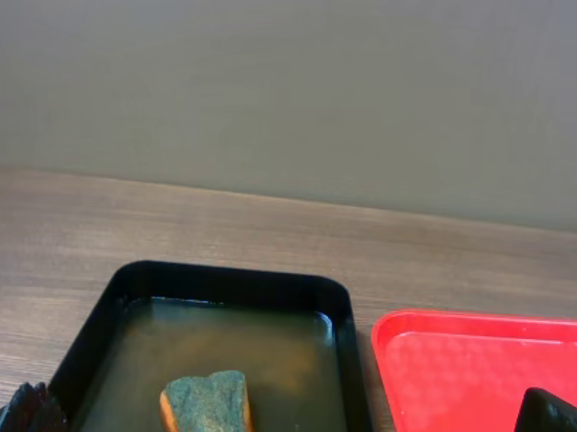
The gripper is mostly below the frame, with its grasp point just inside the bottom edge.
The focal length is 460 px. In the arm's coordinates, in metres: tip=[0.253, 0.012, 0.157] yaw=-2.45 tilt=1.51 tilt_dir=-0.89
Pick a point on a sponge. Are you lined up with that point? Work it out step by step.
Sponge: pixel (203, 401)
Spot straight below the gripper: below the image
Offset right in the image: about -0.035 m
Offset up in the image: about 0.124 m
Image right, in the arm's axes = (cos(yaw), sin(yaw)) = (cos(-2.45), sin(-2.45)) = (-0.770, -0.638)
Image up, in the arm's axes = (-sin(yaw), cos(yaw)) = (0.638, -0.770)
Move = offset right * image right + offset up * image up = -0.035 * (-0.770, -0.638) + 0.124 * (0.638, -0.770) = (0.106, -0.073) m
Goal = tip + move = (0.253, 0.012) + (0.106, -0.073) = (0.359, -0.061) m
Length of the move = sqrt(0.106^2 + (-0.073)^2) = 0.129 m
Lined up (within 0.02 m)? 0.129 >= 0.02, so no
